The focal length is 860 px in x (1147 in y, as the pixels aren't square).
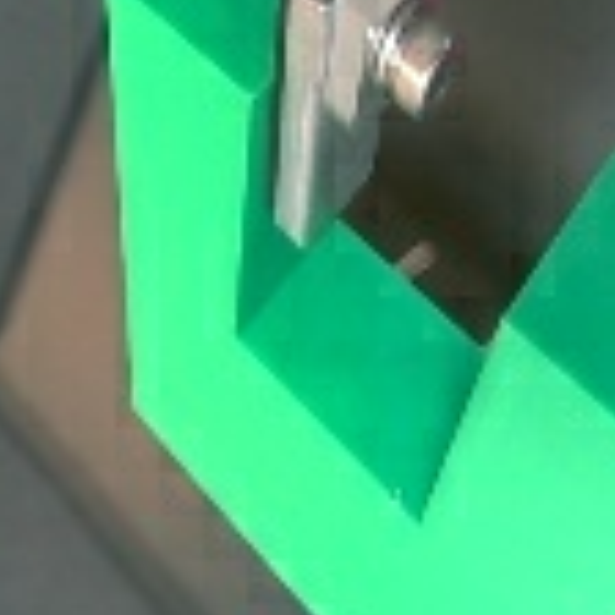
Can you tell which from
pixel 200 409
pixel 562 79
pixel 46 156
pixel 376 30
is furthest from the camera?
pixel 46 156

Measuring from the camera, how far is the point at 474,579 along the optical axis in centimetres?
13.9

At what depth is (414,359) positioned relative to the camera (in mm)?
159

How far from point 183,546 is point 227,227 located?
37.3 cm

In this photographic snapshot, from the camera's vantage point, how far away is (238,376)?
0.16m

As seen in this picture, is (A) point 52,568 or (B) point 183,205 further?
(A) point 52,568

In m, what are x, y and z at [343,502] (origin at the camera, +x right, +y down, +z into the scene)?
(0.006, 0.026, 0.155)

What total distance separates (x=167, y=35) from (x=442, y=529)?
0.235 ft

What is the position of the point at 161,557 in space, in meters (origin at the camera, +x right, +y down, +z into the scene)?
(-0.085, 0.110, 0.495)

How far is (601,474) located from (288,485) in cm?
6.7

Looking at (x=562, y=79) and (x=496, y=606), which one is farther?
(x=562, y=79)

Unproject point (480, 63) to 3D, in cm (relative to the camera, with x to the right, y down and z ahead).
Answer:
(7.9, -8.5, 41.2)

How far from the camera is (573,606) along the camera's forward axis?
127 mm

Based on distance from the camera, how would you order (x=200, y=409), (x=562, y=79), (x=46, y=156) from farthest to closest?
(x=46, y=156) → (x=562, y=79) → (x=200, y=409)

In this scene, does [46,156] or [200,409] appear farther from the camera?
[46,156]

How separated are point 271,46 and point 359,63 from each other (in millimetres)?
19

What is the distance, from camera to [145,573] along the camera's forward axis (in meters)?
0.50

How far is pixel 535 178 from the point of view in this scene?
40.9cm

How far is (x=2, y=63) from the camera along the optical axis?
0.45 m

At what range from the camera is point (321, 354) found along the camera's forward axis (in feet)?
0.51

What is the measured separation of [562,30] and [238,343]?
29.1 centimetres

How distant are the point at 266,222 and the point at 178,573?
37.8 centimetres

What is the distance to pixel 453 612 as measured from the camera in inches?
5.78
